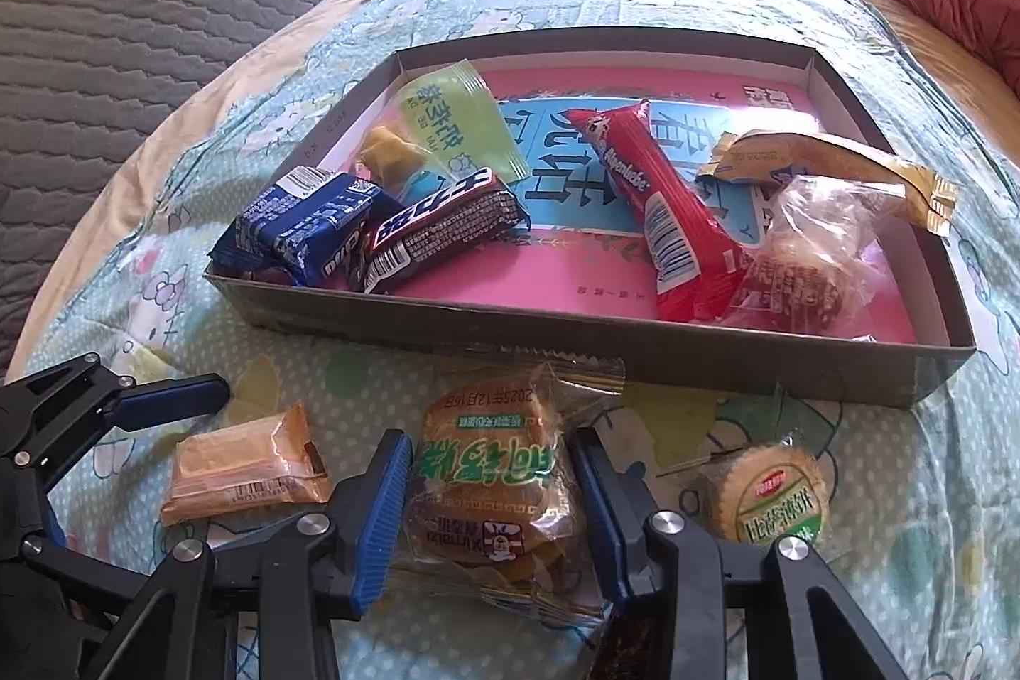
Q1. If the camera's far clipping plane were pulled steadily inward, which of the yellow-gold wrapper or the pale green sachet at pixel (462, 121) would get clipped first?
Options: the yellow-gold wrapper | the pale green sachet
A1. the pale green sachet

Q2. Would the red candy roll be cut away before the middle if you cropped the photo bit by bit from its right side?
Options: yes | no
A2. yes

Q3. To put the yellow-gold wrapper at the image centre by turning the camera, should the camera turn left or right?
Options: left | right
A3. right

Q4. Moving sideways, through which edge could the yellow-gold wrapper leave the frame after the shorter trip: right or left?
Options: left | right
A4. right

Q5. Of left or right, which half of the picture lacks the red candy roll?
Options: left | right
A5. left

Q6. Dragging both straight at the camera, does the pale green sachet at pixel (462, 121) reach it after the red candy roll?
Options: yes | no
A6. yes

